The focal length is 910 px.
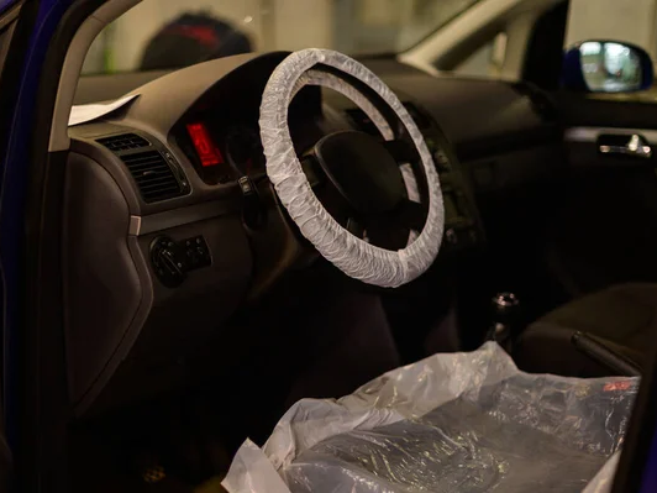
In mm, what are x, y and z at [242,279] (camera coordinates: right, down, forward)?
(-166, 64, 1763)

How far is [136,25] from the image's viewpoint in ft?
9.86

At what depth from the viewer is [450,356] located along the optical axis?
5.65ft

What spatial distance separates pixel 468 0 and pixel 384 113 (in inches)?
48.0

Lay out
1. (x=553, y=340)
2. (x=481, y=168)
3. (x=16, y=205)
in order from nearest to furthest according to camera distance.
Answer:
(x=16, y=205) → (x=553, y=340) → (x=481, y=168)

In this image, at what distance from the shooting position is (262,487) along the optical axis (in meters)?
1.35

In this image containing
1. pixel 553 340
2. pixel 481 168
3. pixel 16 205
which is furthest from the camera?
pixel 481 168

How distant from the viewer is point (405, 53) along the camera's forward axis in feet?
9.82

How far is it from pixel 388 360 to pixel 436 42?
120cm

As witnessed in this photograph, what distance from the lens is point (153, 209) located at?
5.24 feet

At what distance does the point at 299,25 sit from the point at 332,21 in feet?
1.45

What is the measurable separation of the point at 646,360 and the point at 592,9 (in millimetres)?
2254

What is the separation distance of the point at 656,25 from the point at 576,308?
45.6 inches

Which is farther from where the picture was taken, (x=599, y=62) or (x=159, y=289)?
(x=599, y=62)

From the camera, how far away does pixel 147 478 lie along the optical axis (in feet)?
7.02

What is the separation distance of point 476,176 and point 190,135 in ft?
3.37

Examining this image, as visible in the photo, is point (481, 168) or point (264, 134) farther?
point (481, 168)

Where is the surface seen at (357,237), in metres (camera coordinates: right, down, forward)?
(0.05, -0.02, 1.62)

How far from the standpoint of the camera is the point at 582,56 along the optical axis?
8.86 feet

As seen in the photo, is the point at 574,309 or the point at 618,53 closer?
the point at 574,309

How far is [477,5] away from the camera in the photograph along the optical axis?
2.84m

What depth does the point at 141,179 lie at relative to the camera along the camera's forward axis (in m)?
1.60

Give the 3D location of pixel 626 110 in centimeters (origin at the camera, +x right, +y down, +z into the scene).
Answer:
(85, -39, 261)
